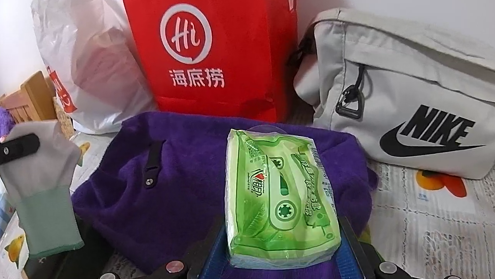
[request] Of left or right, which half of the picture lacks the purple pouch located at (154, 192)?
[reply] right
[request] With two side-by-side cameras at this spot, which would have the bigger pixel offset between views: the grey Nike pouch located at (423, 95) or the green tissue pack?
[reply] the green tissue pack
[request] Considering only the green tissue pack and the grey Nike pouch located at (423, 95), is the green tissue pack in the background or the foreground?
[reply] the foreground
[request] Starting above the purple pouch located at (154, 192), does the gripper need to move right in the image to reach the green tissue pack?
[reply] yes
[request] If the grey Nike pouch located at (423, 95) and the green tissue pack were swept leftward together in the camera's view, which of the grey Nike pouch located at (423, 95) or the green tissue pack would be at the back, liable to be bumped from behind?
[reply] the grey Nike pouch
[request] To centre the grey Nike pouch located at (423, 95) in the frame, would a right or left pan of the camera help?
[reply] right
